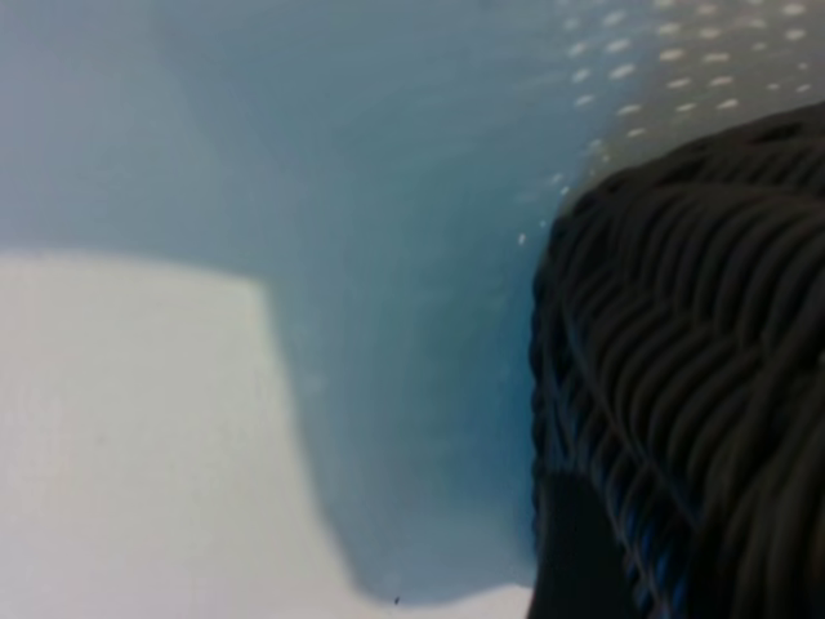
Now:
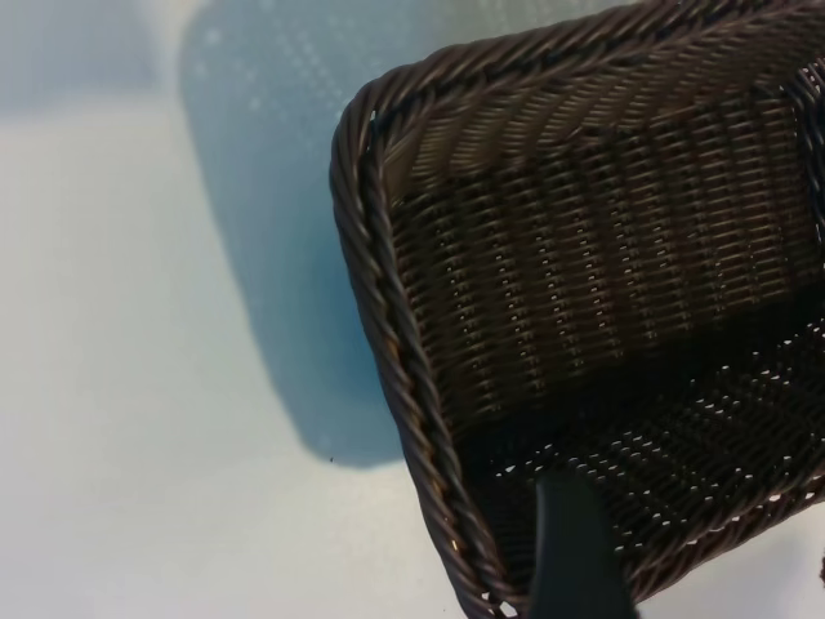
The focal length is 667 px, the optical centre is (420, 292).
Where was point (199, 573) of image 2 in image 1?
out of view
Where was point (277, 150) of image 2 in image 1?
[390, 178]
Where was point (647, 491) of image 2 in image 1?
out of view
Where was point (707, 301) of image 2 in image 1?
out of view
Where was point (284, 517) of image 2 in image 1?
out of view
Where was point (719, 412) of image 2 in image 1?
out of view
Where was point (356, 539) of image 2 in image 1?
out of view
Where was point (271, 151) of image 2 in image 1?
[376, 180]
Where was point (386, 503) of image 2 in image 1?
out of view
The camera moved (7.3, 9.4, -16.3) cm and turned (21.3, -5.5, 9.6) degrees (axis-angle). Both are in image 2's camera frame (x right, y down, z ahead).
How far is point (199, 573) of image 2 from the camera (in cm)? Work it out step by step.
Match in image 1: out of view, so can't triangulate
Depth ≈ 31.7 cm
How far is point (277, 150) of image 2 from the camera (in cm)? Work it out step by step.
Match in image 1: (390, 178)
Lens distortion: small
Corrected for the turn = (390, 178) rotated by (-21.3, 5.5, -9.6) degrees = (457, 429)
Disparity in y = 429 - 150 = 279 px
Pixels from centre = 429 - 292 = 137 px
Depth = (focal length · move down - pixels from centre · move ahead) / disparity = (667 · 9.4 - 137 · (-16.3)) / 279 = (6269.8 - (-2233.1)) / 279 = 8502.9 / 279 = 30.5 cm
